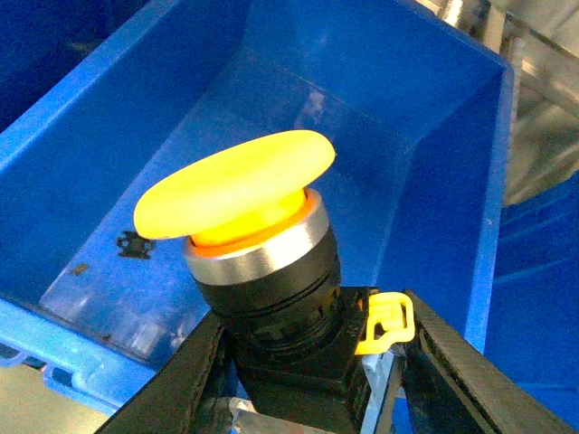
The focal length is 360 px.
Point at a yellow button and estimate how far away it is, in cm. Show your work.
Position in the image: (244, 189)
Opposite edges: (138, 232), (334, 154)
Size in pixels = √((334 − 138)² + (232 − 154)²) = 211 px
Physical size ≈ 4.1 cm
Distance from the camera = focal length × physical size ÷ size in pixels = 360 × 4.1 ÷ 211 = 7.0 cm
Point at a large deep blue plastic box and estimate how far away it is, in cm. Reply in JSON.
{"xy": [404, 175], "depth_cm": 53.4}
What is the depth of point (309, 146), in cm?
7.0
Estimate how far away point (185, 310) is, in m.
0.344
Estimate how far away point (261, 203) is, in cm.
6.5
